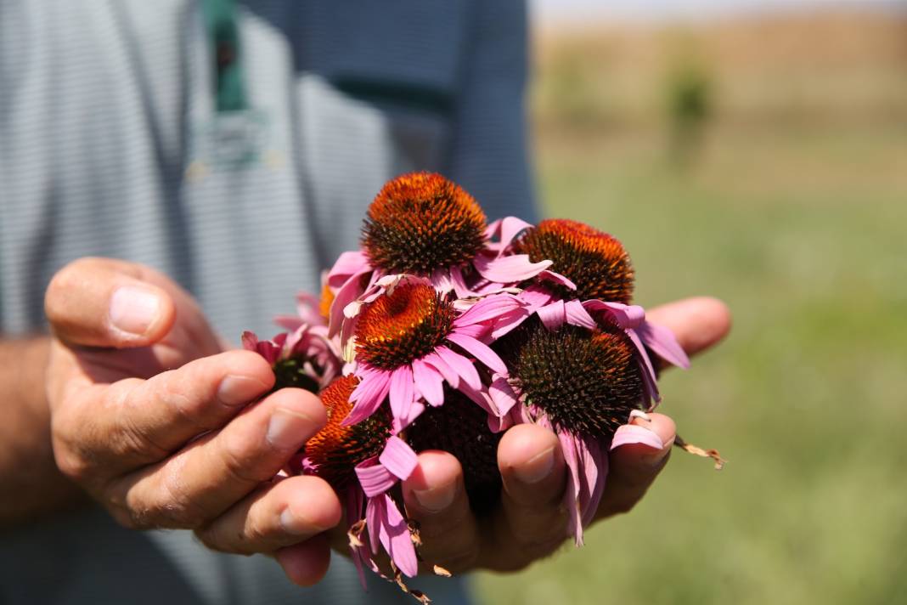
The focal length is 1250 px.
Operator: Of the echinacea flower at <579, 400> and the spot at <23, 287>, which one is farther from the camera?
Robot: spot at <23, 287>
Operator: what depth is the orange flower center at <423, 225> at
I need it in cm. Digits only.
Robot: 36.5
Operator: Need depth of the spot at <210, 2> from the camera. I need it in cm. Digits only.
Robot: 52.7
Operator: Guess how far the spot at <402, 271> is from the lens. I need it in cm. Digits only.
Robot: 36.6
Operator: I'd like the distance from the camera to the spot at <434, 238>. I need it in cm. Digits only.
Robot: 36.5
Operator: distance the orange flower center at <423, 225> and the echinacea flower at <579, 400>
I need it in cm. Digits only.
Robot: 6.9
